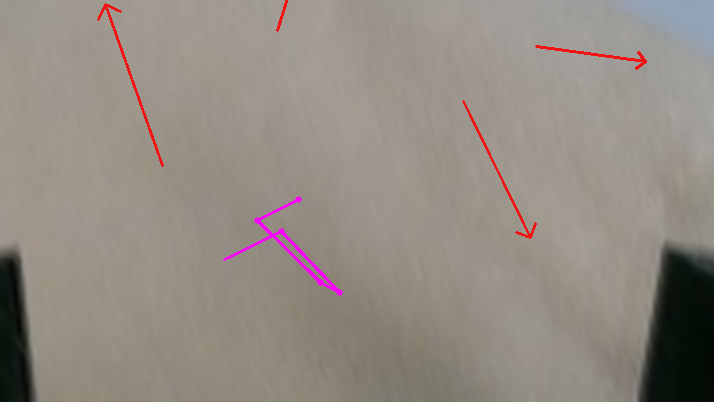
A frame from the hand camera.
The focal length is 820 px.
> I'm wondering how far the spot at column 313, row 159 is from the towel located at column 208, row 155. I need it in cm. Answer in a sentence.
The straight-line distance between the towel located at column 208, row 155 and the spot at column 313, row 159 is 2.4 cm.
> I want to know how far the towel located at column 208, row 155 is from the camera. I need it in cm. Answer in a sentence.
The distance between the camera and the towel located at column 208, row 155 comes out to 18.9 cm.
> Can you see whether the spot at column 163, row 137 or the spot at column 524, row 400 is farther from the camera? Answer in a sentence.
From the camera's viewpoint, the farther of the spot at column 163, row 137 and the spot at column 524, row 400 is the spot at column 163, row 137.
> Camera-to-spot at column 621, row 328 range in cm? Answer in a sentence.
The spot at column 621, row 328 has a depth from the camera of 17.0 cm.
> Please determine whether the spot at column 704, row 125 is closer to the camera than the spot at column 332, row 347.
no
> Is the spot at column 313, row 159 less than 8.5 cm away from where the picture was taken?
no
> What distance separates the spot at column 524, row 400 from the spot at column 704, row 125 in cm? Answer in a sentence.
The straight-line distance between the spot at column 524, row 400 and the spot at column 704, row 125 is 8.4 cm.
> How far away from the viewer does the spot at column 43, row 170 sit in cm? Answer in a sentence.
Looking through the camera, the spot at column 43, row 170 is about 18.4 cm away.
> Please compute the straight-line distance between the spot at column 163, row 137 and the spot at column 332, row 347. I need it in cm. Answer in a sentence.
The distance of the spot at column 163, row 137 from the spot at column 332, row 347 is about 6.7 cm.
